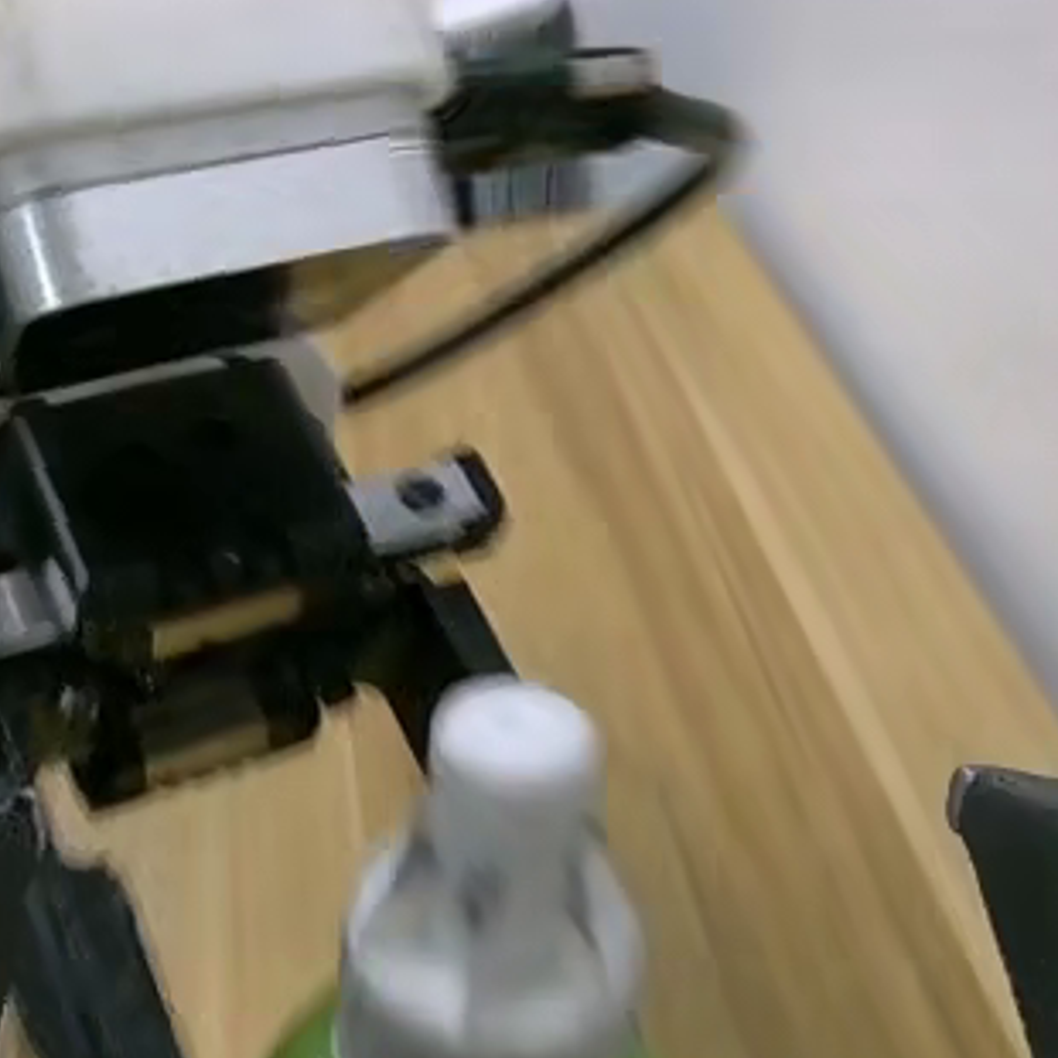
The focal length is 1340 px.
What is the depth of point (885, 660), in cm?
37.3
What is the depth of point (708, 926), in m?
0.318
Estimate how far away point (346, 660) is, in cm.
18.4
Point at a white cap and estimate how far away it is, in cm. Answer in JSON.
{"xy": [493, 940], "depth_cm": 11.9}
